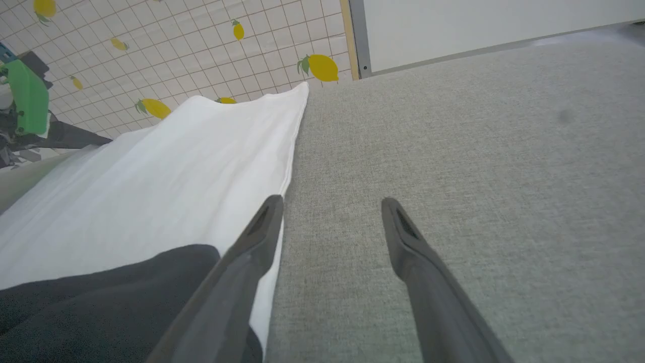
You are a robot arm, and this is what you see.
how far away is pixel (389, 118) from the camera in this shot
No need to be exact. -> About 21 centimeters.
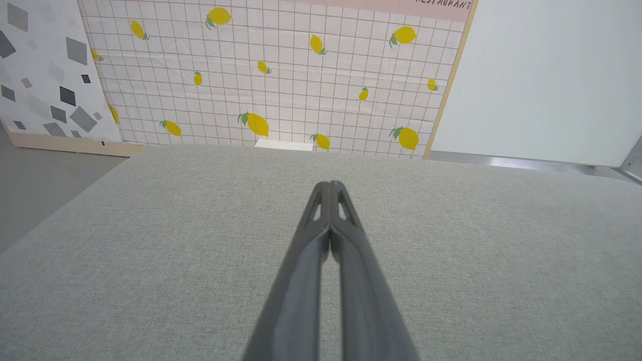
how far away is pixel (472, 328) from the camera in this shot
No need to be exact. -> About 21 centimeters.
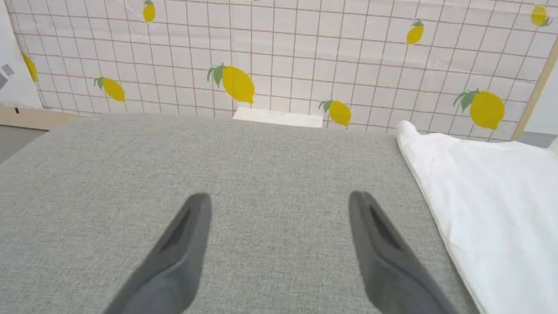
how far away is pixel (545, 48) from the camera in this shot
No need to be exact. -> About 77 centimeters.
